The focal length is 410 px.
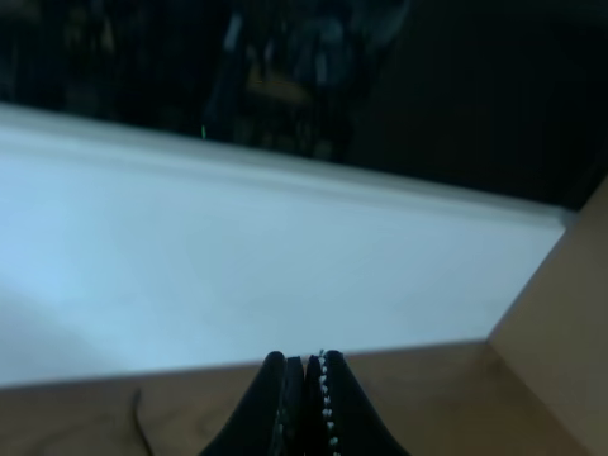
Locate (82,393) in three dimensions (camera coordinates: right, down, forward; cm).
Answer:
(-31.8, 23.8, 58.9)

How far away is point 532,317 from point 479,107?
52.4cm

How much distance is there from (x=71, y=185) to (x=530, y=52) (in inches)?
32.04

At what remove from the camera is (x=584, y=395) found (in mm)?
869

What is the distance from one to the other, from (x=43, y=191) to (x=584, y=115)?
985 mm

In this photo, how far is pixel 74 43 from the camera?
0.606 metres

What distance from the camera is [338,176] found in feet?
2.015

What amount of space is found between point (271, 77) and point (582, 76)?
2.044ft

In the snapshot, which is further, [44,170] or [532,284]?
[532,284]

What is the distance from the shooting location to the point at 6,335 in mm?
515

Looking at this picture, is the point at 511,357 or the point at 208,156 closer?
the point at 208,156

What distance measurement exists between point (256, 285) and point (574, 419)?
78.0 cm

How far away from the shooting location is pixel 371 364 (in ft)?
2.823

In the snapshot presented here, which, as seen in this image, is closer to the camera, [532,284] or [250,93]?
[250,93]

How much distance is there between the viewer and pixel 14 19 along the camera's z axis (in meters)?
0.568

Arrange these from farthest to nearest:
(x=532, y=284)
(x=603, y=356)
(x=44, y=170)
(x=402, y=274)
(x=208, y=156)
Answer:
(x=532, y=284) > (x=603, y=356) > (x=402, y=274) > (x=208, y=156) > (x=44, y=170)

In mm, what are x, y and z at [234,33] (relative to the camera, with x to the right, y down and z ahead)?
(-113, -317, 670)

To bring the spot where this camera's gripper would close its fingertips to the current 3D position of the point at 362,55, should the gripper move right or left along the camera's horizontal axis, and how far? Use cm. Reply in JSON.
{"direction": "right", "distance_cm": 10.6}

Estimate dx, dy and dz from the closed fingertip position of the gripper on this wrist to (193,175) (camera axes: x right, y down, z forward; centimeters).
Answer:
(-13.3, -9.7, 40.1)

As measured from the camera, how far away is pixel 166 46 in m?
0.649

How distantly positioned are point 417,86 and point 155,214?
21.40 inches

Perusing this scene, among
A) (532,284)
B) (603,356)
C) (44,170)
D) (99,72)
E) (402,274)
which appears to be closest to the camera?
(44,170)

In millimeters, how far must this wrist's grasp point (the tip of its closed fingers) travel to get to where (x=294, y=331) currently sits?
667

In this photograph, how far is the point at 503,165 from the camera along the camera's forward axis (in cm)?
88.3

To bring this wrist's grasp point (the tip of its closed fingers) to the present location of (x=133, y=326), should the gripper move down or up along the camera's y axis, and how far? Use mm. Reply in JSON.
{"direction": "down", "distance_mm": 107}

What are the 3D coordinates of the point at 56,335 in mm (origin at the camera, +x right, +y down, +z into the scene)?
(-329, 142, 544)

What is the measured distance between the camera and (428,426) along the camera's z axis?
0.770 meters
